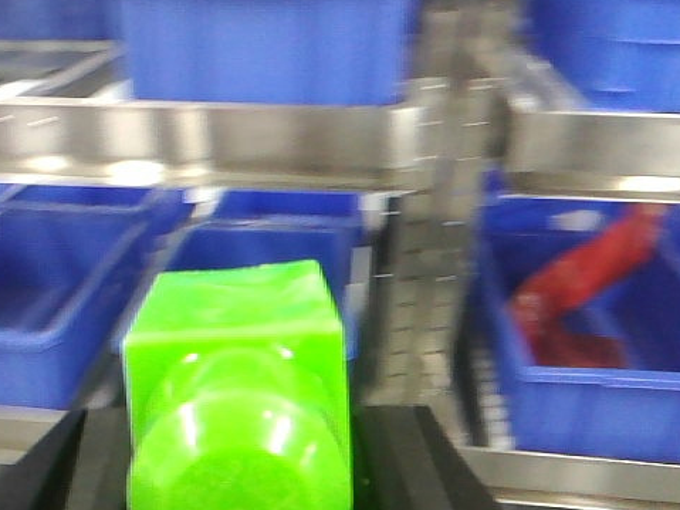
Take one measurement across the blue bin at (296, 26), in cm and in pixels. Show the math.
Physical span ≈ 34.5 cm
Endpoints: (121, 22), (412, 29)
Span in pixels = √((412 - 121)² + (29 - 22)²) = 291 px
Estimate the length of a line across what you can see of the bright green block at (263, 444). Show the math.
Physical span ≈ 3.0 cm
Endpoints: (135, 449), (349, 442)
Span in pixels = √((349 - 135)² + (449 - 442)²) = 214 px
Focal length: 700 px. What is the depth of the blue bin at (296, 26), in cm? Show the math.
Depth = focal length · physical span / span in pixels = 700 · 34.5 / 291 = 83.0 cm
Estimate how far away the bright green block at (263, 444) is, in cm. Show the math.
Depth = focal length · physical span / span in pixels = 700 · 3.0 / 214 = 9.8 cm
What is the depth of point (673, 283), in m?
1.218
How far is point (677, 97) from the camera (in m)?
0.842
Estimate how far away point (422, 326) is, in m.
1.078
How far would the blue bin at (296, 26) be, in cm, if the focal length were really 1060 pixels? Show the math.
Depth = focal length · physical span / span in pixels = 1060 · 34.5 / 291 = 125.7 cm
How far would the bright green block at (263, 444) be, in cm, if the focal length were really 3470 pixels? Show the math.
Depth = focal length · physical span / span in pixels = 3470 · 3.0 / 214 = 48.6 cm
